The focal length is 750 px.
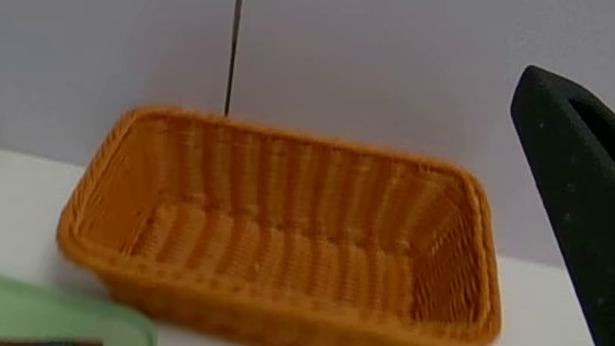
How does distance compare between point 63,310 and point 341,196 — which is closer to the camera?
point 63,310

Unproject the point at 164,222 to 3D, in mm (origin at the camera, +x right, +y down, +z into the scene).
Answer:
(-123, 42, 622)

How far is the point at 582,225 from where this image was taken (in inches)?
4.54

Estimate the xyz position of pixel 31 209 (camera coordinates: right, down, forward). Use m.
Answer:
(-0.238, 0.032, 0.613)

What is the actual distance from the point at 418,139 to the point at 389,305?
0.441ft

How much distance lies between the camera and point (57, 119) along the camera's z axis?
648 mm

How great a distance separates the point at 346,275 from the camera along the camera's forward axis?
0.61 meters

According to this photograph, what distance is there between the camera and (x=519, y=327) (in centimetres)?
61.3

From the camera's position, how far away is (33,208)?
0.61 m

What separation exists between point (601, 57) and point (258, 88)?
0.25 meters

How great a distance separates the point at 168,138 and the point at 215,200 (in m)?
0.07

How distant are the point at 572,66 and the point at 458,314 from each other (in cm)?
20.0

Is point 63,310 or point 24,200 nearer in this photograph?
point 63,310

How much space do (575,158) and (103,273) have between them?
392 mm

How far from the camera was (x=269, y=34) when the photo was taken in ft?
1.90

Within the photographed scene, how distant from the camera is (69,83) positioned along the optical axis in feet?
2.05

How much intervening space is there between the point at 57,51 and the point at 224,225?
20.6 centimetres

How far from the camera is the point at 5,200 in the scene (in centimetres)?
61.5

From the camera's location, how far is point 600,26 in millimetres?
556

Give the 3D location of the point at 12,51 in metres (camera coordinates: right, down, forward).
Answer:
(-0.257, -0.105, 0.610)
